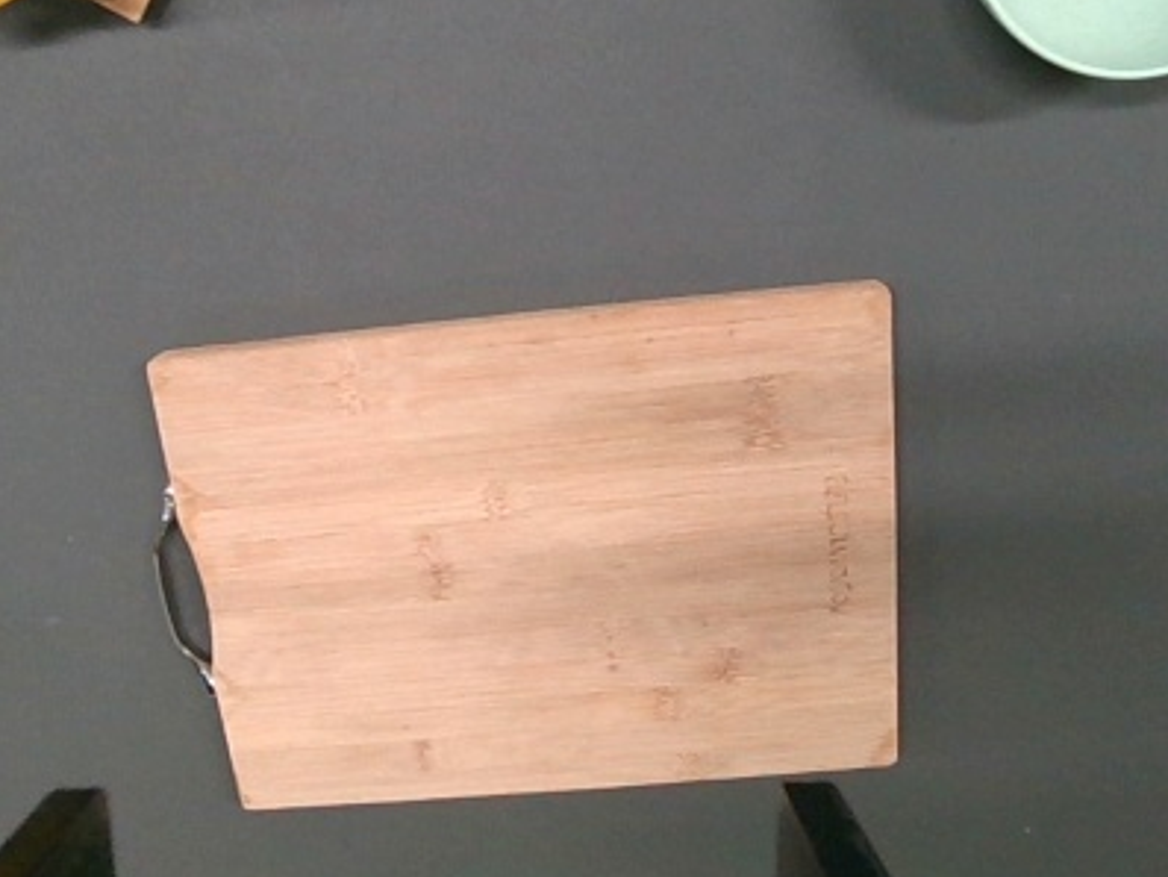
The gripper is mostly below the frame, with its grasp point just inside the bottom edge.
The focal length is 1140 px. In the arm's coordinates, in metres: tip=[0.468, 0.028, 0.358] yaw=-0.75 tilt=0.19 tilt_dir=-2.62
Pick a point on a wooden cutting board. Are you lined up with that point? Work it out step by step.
Wooden cutting board: at (548, 548)
Going straight down, the gripper lands at: (542, 355)
Error right in the image ≈ 0.002 m
Error up in the image ≈ -0.092 m
Image right, in the arm's axes = (cos(yaw), sin(yaw)) = (cos(-0.75), sin(-0.75)) = (0.732, -0.682)
Image up, in the arm's axes = (-sin(yaw), cos(yaw)) = (0.682, 0.732)
Move = error right * image right + error up * image up = 0.002 * (0.732, -0.682) + (-0.092) * (0.682, 0.732) = (-0.061, -0.069) m
New position = tip + move = (0.468, 0.028) + (-0.061, -0.069) = (0.407, -0.041) m
Length of the move = sqrt((-0.061)^2 + (-0.069)^2) = 0.092 m
Lined up (within 0.02 m)? 0.092 >= 0.02, so no
